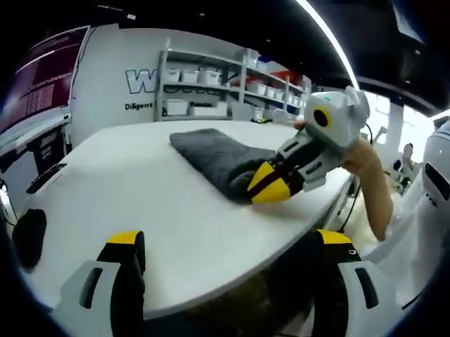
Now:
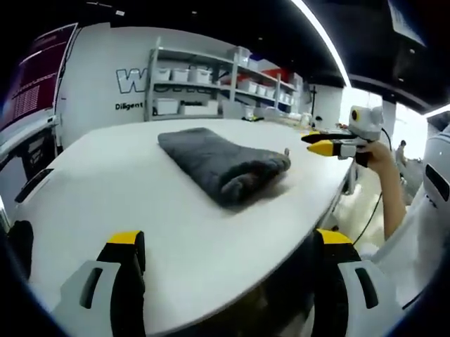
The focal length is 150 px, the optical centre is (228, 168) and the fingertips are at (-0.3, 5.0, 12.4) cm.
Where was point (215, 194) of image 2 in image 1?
[224, 189]
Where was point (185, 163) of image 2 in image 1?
[197, 160]
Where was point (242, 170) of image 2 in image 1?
[249, 166]
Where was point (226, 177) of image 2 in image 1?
[234, 173]
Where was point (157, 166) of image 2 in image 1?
[168, 163]
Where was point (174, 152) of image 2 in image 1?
[186, 150]
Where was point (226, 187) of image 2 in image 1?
[234, 182]
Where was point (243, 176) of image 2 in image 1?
[250, 172]
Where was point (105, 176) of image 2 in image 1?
[118, 171]
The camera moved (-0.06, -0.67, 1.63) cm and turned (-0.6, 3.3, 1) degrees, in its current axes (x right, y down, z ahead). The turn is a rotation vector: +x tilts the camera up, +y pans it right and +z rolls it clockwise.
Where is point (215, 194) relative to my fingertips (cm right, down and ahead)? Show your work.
Same point in image 1: (224, 189)
Lens distortion: small
Corrected for the turn = (224, 189) rotated by (0.6, -3.3, -1) degrees = (216, 188)
Shift in y = 188 - 194 = -6 px, too small to triangulate
Estimated depth ≈ 19.5 cm
Right of the camera = (x - centre x) × depth / focal length = (215 - 228) × 19.5 / 150 = -1.7 cm
Down from the camera = (y - centre y) × depth / focal length = (194 - 168) × 19.5 / 150 = 3.4 cm
From the fingertips = (right, down, depth) - fingertips = (-1.7, 3.4, 19.5) - (-0.3, 5.0, 12.4) = (-1.4, -1.6, 7.1) cm
If I closed now, would that point be between the fingertips? no
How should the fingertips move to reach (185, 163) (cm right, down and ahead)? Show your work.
Same point in image 1: (197, 160)
Lens distortion: small
Corrected for the turn = (197, 160) rotated by (0.6, -3.3, -1) degrees = (188, 159)
Shift in y = 159 - 163 = -4 px, too small to triangulate
Estimated depth ≈ 26.0 cm
Right of the camera ≈ -7.6 cm
Down from the camera ≈ -0.9 cm
From the fingertips = (right, down, depth) - fingertips = (-7.6, -0.9, 26.0) - (-0.3, 5.0, 12.4) = (-7.3, -5.9, 13.6) cm
If I closed now, would that point be between the fingertips? no
